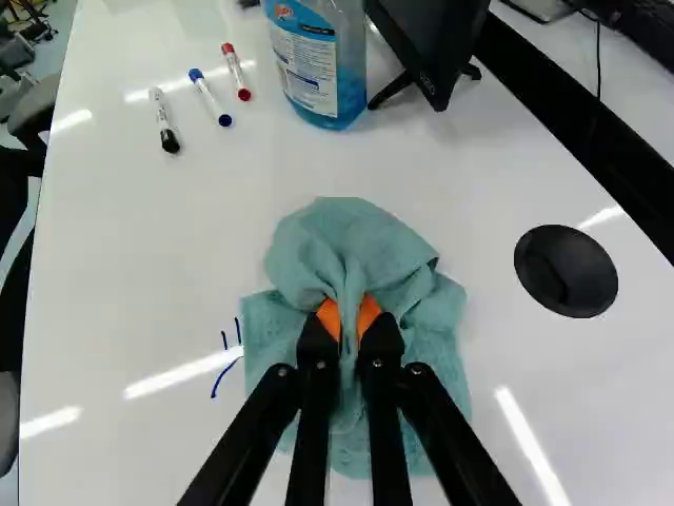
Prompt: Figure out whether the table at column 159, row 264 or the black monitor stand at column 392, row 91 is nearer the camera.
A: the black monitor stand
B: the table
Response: B

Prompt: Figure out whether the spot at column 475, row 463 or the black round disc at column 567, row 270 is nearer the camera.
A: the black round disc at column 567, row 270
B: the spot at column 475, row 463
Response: B

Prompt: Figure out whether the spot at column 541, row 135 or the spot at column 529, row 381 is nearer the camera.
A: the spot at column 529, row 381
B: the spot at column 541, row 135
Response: A

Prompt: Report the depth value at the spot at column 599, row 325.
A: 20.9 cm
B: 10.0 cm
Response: A

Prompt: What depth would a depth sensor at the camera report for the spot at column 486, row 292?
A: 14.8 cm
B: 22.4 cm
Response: B

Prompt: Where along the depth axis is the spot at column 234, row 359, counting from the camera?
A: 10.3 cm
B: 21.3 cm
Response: B

